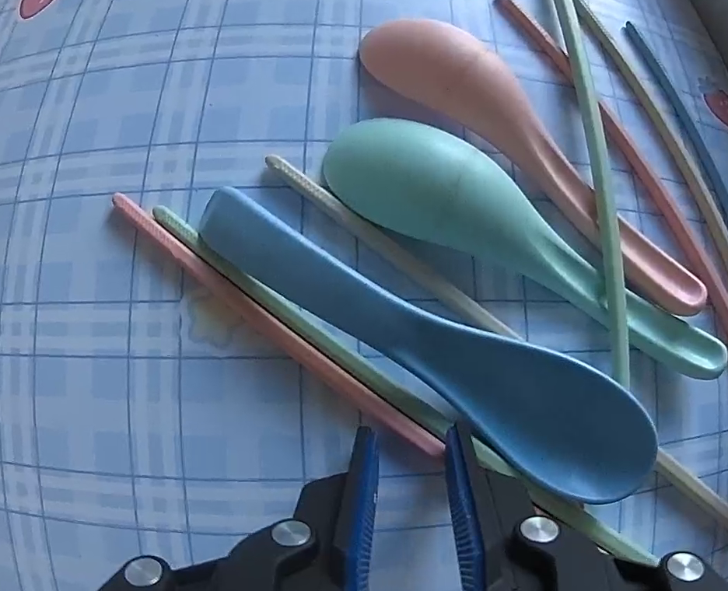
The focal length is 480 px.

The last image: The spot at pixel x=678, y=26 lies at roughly 18.2 centimeters from the camera.
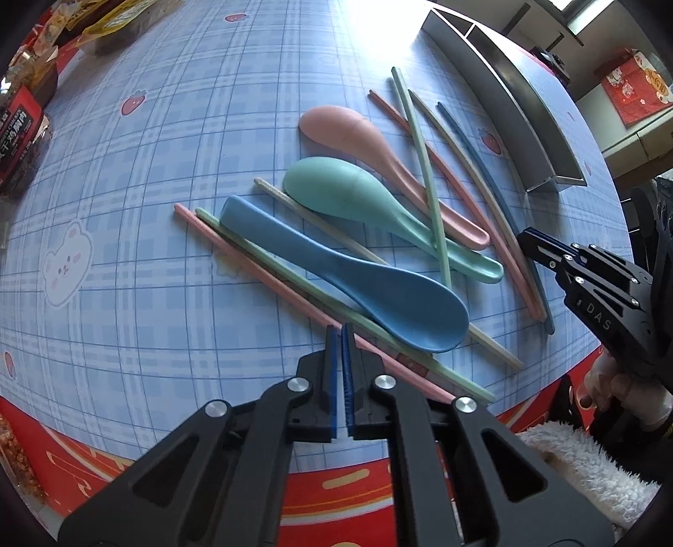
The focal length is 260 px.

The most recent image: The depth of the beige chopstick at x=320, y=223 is 14.2 centimeters.
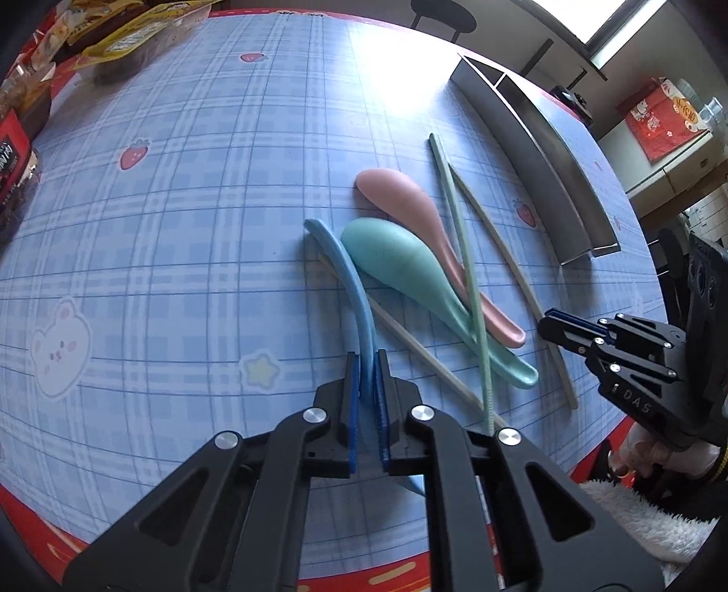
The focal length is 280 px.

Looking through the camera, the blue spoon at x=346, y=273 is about 12.7 centimeters away.
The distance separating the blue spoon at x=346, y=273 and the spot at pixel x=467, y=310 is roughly 7.9 centimeters.
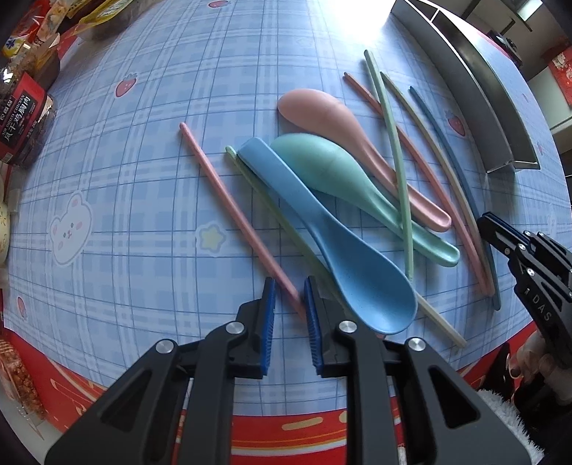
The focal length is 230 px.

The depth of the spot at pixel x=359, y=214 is 13.9 centimeters.
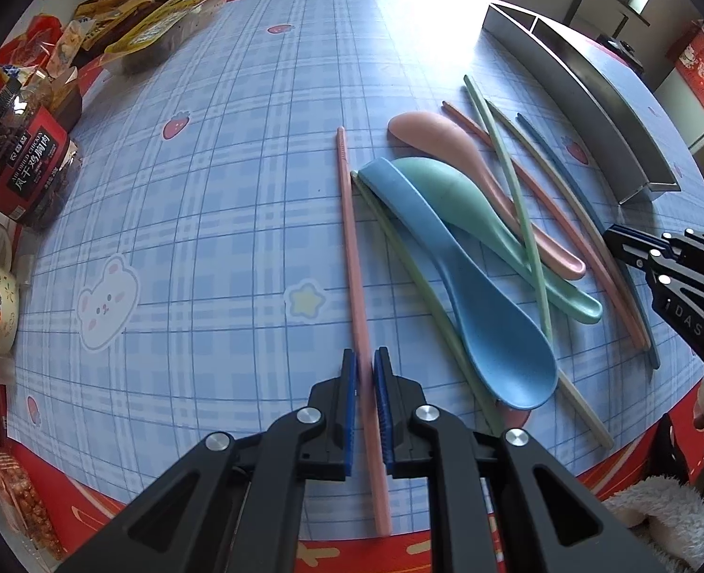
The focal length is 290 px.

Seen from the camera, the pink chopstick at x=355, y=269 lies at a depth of 14.0 centimeters.
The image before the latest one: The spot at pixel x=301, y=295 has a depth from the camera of 13.1 centimeters.
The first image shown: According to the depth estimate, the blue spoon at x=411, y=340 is 12.6 centimeters from the camera.
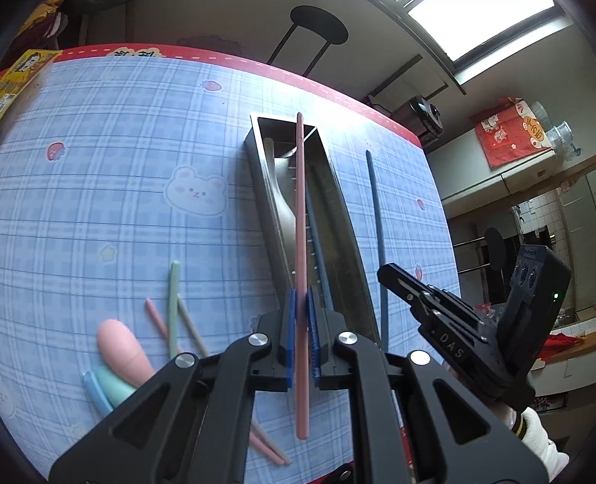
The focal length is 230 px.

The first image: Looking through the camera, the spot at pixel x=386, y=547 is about 12.5 centimeters away.
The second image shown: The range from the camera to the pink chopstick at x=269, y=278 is 13.2 centimeters.
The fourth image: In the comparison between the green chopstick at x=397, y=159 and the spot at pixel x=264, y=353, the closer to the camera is the spot at pixel x=264, y=353.
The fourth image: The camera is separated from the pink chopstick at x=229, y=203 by 13.3 centimeters.
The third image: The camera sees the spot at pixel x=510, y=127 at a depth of 21.9 centimeters.
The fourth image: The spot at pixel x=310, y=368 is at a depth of 12.6 centimeters.
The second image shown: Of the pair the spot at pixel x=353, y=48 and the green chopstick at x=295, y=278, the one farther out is the spot at pixel x=353, y=48.
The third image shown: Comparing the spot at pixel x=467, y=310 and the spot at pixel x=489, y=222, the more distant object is the spot at pixel x=489, y=222.
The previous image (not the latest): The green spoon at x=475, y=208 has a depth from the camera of 13.3 centimeters.
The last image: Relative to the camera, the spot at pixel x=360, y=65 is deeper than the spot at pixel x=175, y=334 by 80.7 centimeters.
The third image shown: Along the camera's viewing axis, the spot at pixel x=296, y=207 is 15.4 centimeters out.
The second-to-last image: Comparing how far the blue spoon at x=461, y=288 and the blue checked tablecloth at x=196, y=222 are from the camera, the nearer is the blue spoon.
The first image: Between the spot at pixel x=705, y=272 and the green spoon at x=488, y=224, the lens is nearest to the green spoon at x=488, y=224.
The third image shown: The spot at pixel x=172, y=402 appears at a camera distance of 10.4 centimeters.
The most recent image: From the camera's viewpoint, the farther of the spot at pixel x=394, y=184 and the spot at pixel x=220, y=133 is the spot at pixel x=394, y=184.
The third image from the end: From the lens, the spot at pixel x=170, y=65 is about 14.5 centimeters away.
